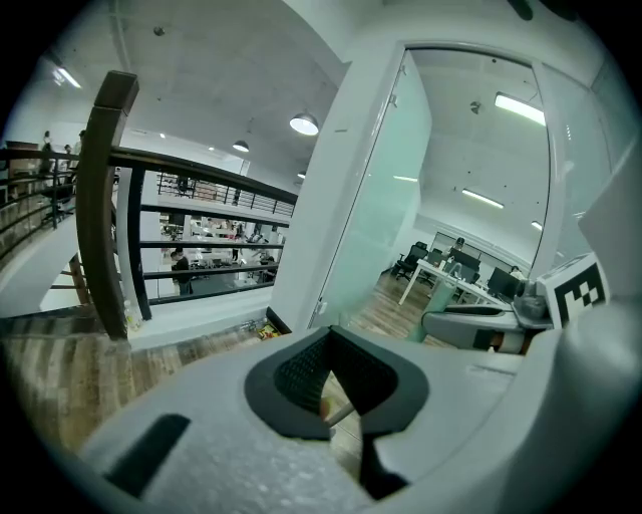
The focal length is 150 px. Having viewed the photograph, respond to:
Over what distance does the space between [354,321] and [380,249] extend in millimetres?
810

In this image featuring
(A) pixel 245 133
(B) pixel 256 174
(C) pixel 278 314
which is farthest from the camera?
(B) pixel 256 174

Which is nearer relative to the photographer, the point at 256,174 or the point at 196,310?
the point at 196,310

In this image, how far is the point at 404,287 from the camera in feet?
10.87

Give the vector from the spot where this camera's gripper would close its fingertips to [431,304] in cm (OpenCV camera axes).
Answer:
(11.7, 0.6, 4.3)

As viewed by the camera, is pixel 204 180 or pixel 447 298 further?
pixel 204 180

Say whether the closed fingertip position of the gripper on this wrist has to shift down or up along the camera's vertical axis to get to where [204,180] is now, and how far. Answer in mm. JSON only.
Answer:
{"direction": "up", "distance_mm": 415}

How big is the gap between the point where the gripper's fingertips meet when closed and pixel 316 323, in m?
1.01

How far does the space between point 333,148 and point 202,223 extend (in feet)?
18.98

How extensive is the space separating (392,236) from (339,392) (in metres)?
1.34

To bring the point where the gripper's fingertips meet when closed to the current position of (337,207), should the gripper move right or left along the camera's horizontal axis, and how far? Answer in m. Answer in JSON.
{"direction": "right", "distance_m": 0.055}

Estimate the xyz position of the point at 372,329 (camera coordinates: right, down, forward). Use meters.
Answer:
(0.496, 0.799, 1.472)

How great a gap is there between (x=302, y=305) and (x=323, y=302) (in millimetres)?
138

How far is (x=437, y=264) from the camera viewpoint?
2.35m

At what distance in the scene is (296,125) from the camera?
84.91 inches

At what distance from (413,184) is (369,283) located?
3.595 feet

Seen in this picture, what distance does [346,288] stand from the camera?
1123mm

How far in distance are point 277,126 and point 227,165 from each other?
194.4cm

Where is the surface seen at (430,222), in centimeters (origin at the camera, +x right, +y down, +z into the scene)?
(323.6, -99.1, 408.5)

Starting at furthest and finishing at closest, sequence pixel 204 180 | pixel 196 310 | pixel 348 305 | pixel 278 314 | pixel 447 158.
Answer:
pixel 447 158
pixel 348 305
pixel 278 314
pixel 196 310
pixel 204 180

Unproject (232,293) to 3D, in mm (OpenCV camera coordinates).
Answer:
(-720, 302, 1041)

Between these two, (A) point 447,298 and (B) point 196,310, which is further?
(B) point 196,310

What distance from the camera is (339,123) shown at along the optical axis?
0.75 metres

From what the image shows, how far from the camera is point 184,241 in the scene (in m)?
0.65

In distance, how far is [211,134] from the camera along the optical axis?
113.50 inches

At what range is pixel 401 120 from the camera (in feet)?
2.50

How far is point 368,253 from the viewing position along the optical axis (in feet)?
3.75
